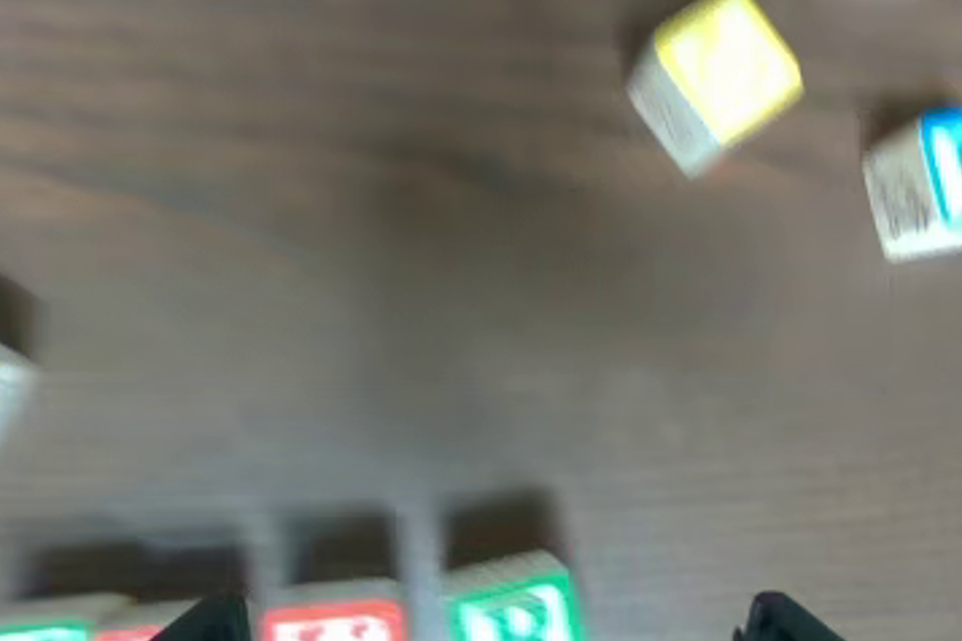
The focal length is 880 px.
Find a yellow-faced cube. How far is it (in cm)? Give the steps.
Position in the image: (712, 82)
Edges: (649, 122), (772, 30)
Span in the image = sqrt((772 - 649)**2 + (122 - 30)**2) = 154 px
Actual span ~ 3.9 cm
Distance from the camera = focal length * actual span / span in the image = 880 * 3.9 / 154 = 22.3 cm
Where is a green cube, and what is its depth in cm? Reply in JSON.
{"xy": [510, 599], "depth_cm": 20.4}
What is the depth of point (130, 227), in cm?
23.4
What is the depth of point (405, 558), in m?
0.232
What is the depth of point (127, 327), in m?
0.231
